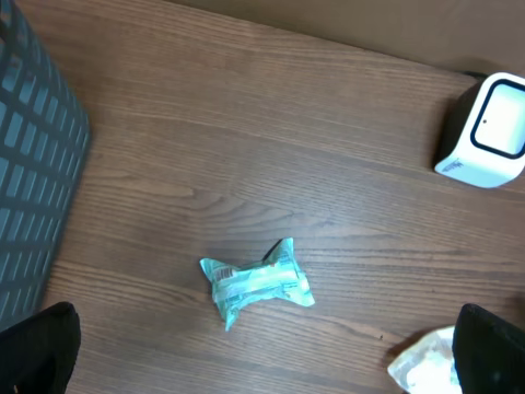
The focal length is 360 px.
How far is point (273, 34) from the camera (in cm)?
50.2
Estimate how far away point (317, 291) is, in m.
0.45
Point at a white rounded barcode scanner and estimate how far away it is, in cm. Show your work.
Position in the image: (497, 118)
Edge pixels: (468, 183), (516, 75)
Size in pixels = sqrt((516 - 468)**2 + (183 - 75)**2) = 118 px
Actual size ~ 14.0 cm
Depth = focal length * actual size / size in pixels = 360 * 14.0 / 118 = 42.7 cm
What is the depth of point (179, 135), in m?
0.47
